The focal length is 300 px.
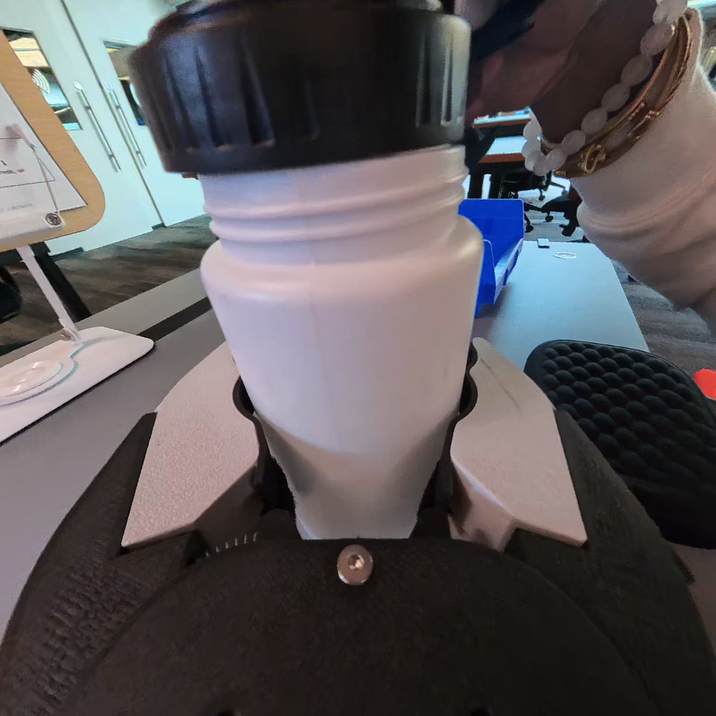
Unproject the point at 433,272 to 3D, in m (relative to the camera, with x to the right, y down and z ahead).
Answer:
(0.015, -0.017, 0.059)

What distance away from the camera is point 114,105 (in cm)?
365.5

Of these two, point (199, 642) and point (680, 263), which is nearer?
point (199, 642)

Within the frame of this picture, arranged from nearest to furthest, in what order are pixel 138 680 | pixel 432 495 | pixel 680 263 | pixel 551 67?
pixel 138 680 → pixel 432 495 → pixel 551 67 → pixel 680 263

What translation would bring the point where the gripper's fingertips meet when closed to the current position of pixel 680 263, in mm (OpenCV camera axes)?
(226, -57, 66)

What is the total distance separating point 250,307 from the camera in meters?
0.061

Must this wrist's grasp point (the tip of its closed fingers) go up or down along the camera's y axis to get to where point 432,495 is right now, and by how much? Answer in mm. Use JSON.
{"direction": "down", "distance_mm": 57}

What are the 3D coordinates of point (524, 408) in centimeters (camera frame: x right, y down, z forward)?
(4.7, 1.4, 8.6)

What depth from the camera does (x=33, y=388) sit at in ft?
1.104

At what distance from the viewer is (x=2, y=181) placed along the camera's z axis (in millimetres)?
291

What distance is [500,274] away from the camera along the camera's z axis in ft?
1.191

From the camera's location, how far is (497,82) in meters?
0.133

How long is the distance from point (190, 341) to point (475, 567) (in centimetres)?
44.0

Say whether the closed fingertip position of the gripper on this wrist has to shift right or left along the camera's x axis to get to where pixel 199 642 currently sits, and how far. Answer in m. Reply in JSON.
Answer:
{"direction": "left", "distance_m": 0.021}

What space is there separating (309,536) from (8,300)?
1998 mm

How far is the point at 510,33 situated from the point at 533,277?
0.450m

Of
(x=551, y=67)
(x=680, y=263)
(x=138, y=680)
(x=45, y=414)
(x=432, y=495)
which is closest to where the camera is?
(x=138, y=680)

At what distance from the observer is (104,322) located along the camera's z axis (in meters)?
0.481

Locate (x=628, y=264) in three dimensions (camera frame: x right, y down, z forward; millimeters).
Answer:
(211, -73, 234)

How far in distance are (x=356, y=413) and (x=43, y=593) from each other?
6.2 centimetres

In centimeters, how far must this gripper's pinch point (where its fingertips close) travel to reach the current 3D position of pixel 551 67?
16.0

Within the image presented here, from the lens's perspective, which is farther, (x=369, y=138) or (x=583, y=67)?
(x=583, y=67)

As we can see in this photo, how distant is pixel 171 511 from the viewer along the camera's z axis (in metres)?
0.061

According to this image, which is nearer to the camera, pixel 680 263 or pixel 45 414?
pixel 680 263

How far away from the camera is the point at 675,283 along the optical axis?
0.227 m

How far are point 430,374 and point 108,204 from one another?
528.3 centimetres

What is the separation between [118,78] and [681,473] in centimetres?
579.0
